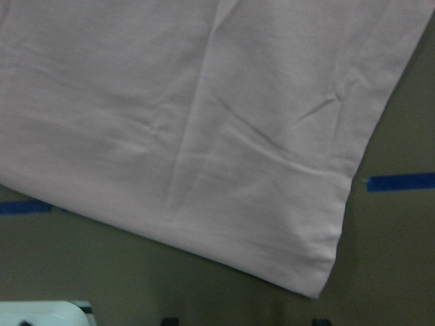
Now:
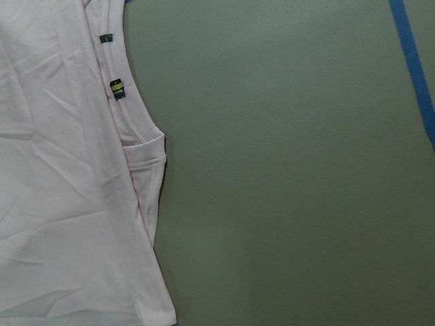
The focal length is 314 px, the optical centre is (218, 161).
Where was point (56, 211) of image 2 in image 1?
out of view
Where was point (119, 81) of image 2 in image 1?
out of view
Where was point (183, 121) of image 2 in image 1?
out of view
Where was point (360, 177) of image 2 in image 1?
out of view
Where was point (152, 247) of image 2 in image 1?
out of view
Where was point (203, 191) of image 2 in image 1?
out of view
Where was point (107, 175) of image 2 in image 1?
out of view
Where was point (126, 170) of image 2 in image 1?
out of view
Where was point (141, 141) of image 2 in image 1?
out of view
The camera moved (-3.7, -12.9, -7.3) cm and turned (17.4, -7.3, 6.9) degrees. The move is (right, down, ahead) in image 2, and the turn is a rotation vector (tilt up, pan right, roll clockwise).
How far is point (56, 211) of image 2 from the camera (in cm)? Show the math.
Same point in image 1: out of view, so can't triangulate
Estimated depth ≈ 30.9 cm
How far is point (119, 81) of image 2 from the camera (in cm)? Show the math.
Same point in image 1: out of view, so can't triangulate
Estimated depth ≈ 29.7 cm
